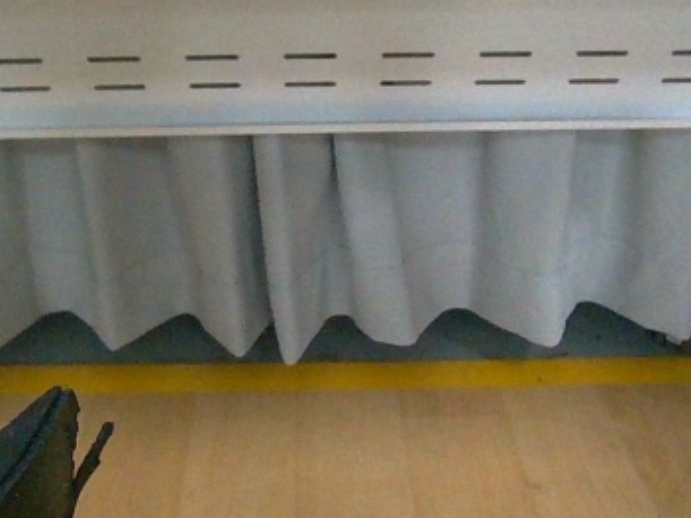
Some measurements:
[INFO] the spot at pixel column 71, row 401 distance from lens: 9.9 cm.
[INFO] the spot at pixel column 30, row 466 z distance from camera: 8.3 cm.
[INFO] the spot at pixel column 597, row 332 depth from viewpoint: 101.2 cm.
[INFO] the spot at pixel column 568, row 287 camera depth: 90.8 cm.
[INFO] distance camera to the spot at pixel column 481, row 193: 87.1 cm.
[INFO] the spot at pixel column 75, row 173 depth from viewpoint: 81.9 cm.
[INFO] the spot at pixel column 428, row 208 depth estimate: 87.1 cm.
